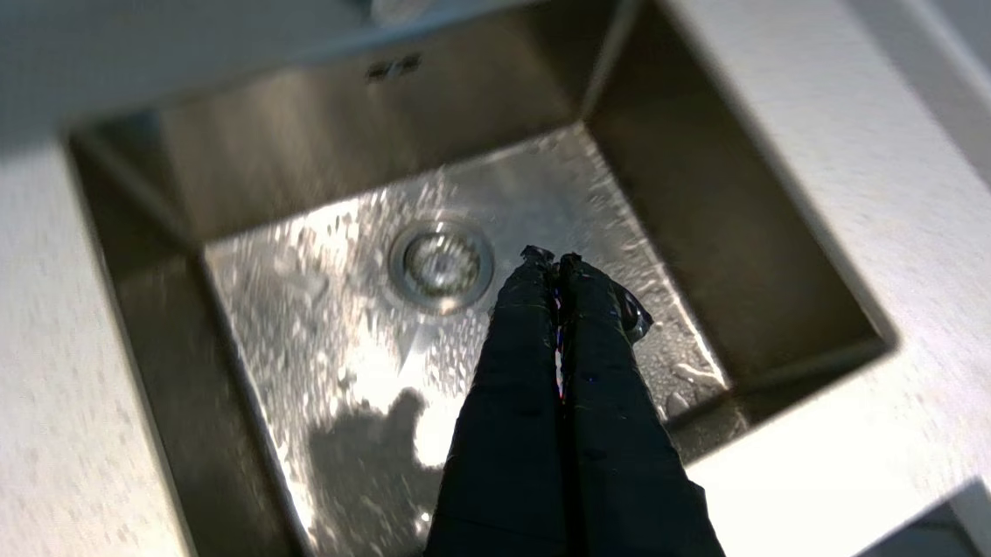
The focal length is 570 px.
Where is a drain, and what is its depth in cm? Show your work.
Location: (438, 250)
Edges: (388, 267), (492, 267)
Size in pixels = 492 − 388 = 104 px
Actual size ≈ 11.3 cm
Depth = focal length × actual size / size in pixels = 570 × 11.3 / 104 = 61.9 cm
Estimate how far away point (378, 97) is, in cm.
50.7
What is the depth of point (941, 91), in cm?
48.3
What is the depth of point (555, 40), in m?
0.54
